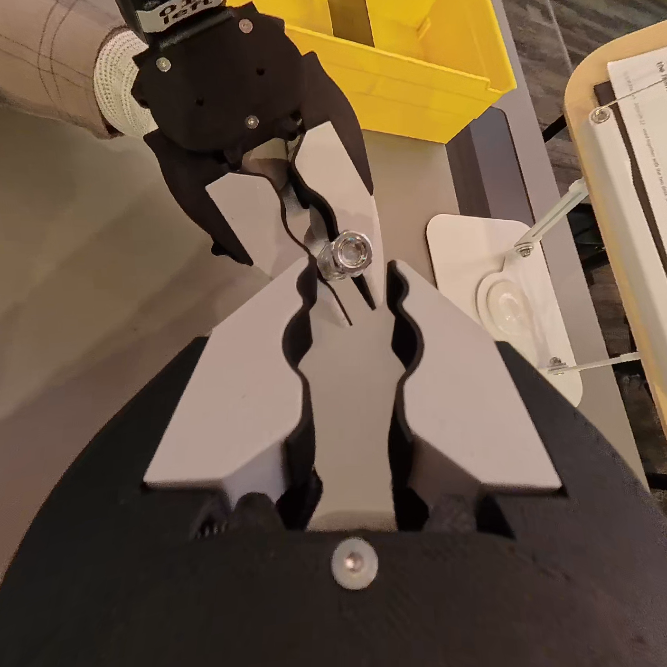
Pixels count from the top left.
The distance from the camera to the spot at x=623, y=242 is 24 centimetres.
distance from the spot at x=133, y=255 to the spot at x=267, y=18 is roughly 20 centimetres
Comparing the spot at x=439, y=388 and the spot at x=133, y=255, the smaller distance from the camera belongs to the spot at x=439, y=388.
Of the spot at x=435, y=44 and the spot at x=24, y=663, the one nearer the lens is the spot at x=24, y=663.
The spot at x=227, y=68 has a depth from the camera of 16 centimetres.
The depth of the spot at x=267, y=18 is 16 centimetres.
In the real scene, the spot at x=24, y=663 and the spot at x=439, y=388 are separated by 7 centimetres, point to point.
